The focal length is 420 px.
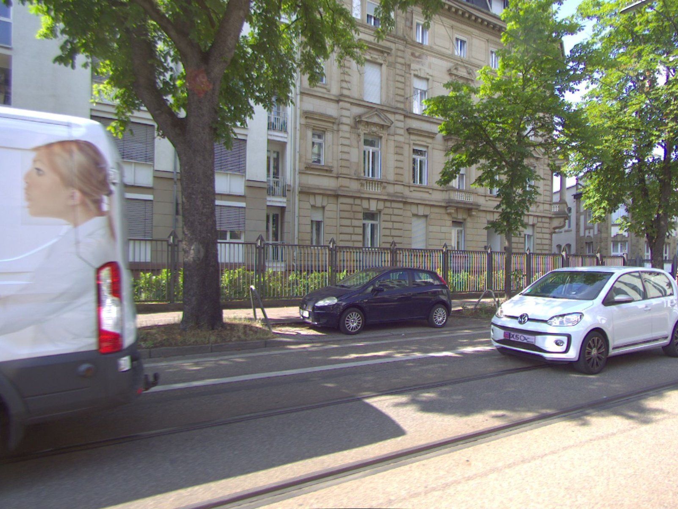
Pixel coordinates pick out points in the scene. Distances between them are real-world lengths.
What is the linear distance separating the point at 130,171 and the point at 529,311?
541 centimetres

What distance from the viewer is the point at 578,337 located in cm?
558

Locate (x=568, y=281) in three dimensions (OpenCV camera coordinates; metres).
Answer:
(4.34, 0.48, 7.66)

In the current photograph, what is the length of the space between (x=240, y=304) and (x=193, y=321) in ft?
15.4

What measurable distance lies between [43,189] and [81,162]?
0.30 meters

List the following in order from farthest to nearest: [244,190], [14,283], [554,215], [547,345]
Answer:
[554,215], [244,190], [547,345], [14,283]

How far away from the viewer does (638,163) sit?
55.1ft

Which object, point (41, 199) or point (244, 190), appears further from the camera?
point (244, 190)

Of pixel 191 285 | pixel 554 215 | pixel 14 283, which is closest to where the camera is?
pixel 14 283

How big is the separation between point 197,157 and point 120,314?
5653 mm

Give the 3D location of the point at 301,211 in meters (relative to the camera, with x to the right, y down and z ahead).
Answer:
(-1.77, -2.02, 20.41)

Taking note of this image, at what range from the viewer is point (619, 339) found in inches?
234

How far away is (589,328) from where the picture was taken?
586 cm

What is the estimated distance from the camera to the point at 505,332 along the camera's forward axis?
6196mm

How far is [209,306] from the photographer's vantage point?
8492 millimetres

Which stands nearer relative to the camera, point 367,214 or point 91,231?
point 91,231

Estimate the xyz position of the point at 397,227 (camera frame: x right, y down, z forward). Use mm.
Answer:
(3198, -1418, 22714)

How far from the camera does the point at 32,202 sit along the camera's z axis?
290cm

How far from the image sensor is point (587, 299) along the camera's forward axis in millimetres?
5828

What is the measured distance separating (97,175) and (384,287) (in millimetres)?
7558

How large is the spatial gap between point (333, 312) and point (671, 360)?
6.14 meters

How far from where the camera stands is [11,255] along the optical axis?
9.28 feet

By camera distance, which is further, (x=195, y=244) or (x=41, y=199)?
(x=195, y=244)
